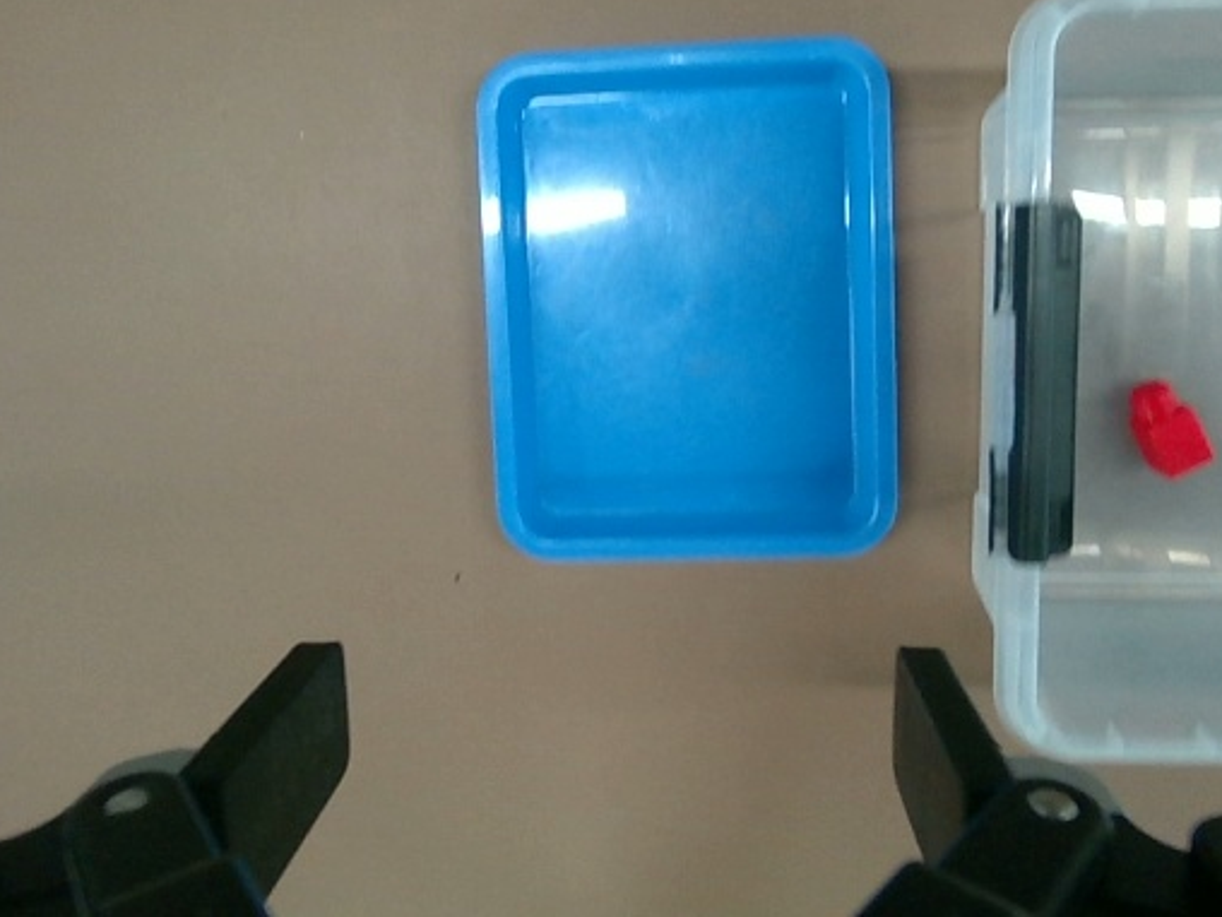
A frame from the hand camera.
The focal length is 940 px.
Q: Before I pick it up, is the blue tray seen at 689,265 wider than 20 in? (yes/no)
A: no
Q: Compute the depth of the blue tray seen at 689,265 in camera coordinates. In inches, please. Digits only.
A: 24.7
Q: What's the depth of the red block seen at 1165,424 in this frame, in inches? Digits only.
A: 23.0
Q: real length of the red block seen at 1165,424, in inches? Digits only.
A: 2.4
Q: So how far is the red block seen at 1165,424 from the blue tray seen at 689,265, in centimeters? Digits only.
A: 32.0
